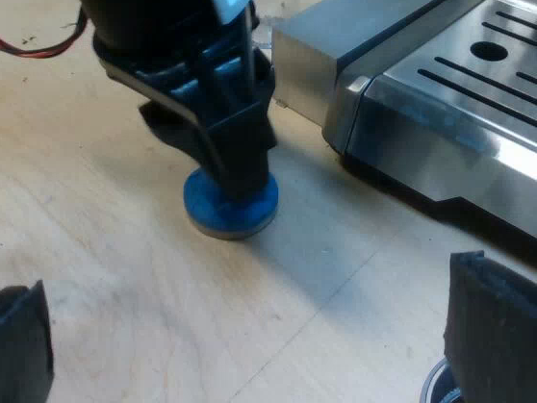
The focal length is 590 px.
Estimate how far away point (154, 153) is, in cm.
35.1
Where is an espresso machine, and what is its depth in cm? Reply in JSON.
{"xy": [421, 96], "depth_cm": 28.8}
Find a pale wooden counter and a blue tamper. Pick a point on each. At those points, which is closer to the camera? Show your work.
Pale wooden counter: at (65, 191), depth ≈ 33.0 cm
Blue tamper: at (231, 211), depth ≈ 29.7 cm
Compare the depths: 29.7 < 33.0
Closer: blue tamper
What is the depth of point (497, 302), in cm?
8.9
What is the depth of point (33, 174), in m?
0.341
